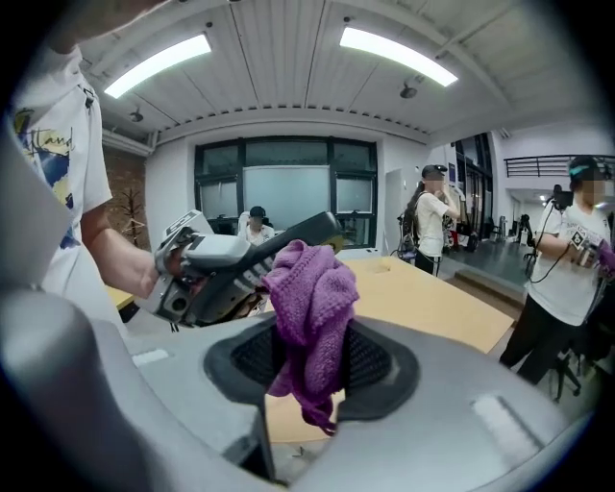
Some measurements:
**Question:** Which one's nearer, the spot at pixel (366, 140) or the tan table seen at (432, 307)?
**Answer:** The tan table seen at (432, 307).

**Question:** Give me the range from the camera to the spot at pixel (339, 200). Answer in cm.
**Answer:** 255.2cm.

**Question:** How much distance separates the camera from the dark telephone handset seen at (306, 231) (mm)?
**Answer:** 133mm.

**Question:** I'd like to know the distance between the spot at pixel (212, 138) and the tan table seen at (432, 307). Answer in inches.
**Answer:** 131.2in.

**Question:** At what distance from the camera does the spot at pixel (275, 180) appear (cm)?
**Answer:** 231.5cm.

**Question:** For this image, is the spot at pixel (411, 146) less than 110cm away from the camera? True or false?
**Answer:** False.

